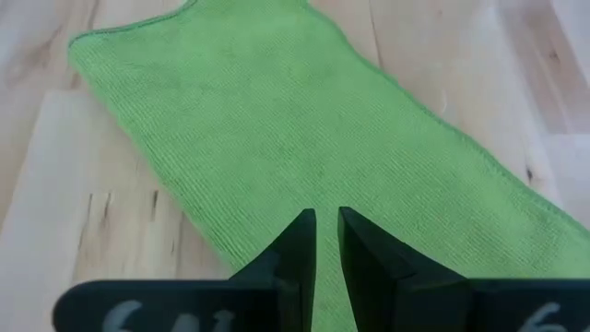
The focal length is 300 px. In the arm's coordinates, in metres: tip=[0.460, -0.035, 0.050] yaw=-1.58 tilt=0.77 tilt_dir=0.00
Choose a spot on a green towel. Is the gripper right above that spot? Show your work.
Green towel: at (277, 130)
Going straight down, the gripper lands at: (319, 246)
Error right in the image ≈ -0.023 m
Error up in the image ≈ 0.067 m
Image right, in the arm's axes = (cos(yaw), sin(yaw)) = (cos(-1.58), sin(-1.58)) = (-0.009, -1.000)
Image up, in the arm's axes = (-sin(yaw), cos(yaw)) = (1.000, -0.009)
Move = error right × image right + error up × image up = -0.023 × (-0.009, -1.000) + 0.067 × (1.000, -0.009) = (0.067, 0.022) m
Goal = tip + move = (0.460, -0.035) + (0.067, 0.022) = (0.527, -0.013) m
Distance to move = √(0.067² + 0.022²) = 0.071 m
Lined up (within 0.02 m)? 0.071 ≥ 0.02, so no
